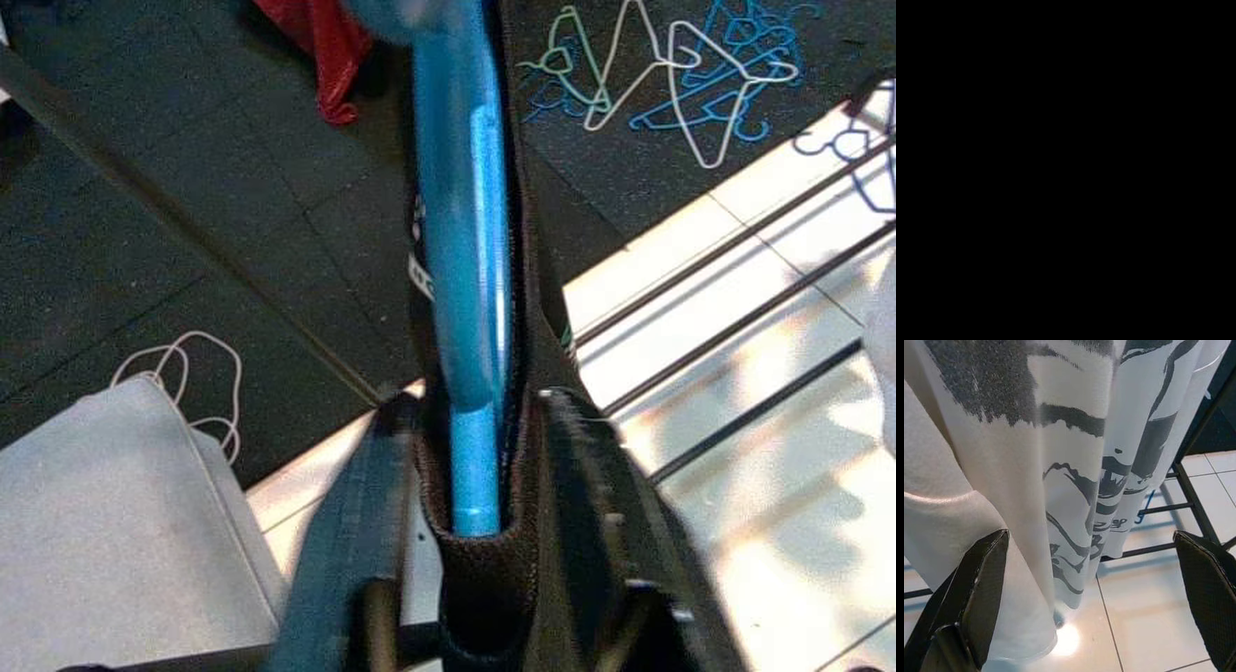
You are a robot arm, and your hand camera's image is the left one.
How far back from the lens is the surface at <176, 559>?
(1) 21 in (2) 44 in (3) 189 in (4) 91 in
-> (1)
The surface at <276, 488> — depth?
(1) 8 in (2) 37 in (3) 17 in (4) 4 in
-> (2)
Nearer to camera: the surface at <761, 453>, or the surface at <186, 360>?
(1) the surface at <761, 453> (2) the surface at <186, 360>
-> (1)
